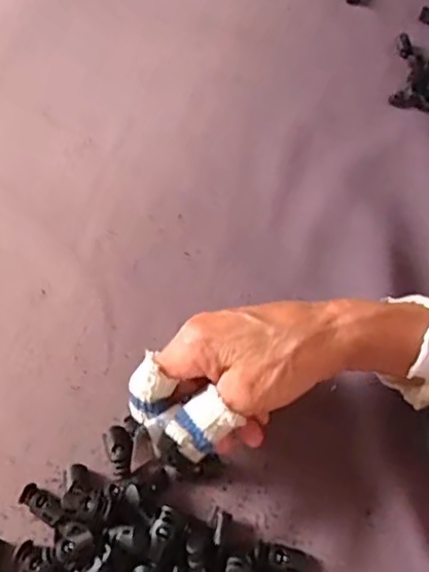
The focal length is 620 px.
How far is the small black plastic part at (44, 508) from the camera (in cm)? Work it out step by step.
Edge pixels: (20, 495), (62, 524)
Actual size ≈ 2.9 cm
Size in pixels = √((62 − 20)² + (524 − 495)²) = 51 px
Distance from the camera = focal length × actual size / size in pixels = 620 × 2.9 / 51 = 35.3 cm
